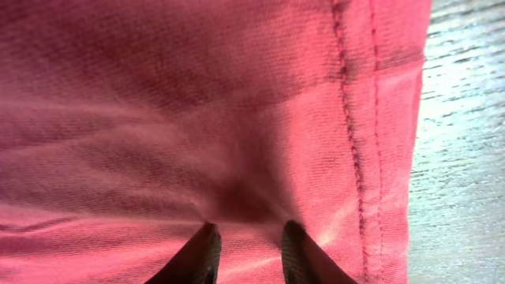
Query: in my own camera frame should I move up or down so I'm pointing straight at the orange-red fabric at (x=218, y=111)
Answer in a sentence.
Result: Aiming the end effector at the orange-red fabric requires, in the camera image, a move up.
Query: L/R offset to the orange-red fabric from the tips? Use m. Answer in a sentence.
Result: Centering the tool tip on the orange-red fabric calls for a sideways translation of 0.008 m to the left.
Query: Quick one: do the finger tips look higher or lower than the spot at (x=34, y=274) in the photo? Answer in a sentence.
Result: In the photo, the finger tips appear higher than the spot at (x=34, y=274).
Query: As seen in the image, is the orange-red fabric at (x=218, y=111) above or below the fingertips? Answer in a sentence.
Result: The orange-red fabric at (x=218, y=111) appears above the fingertips in the image.
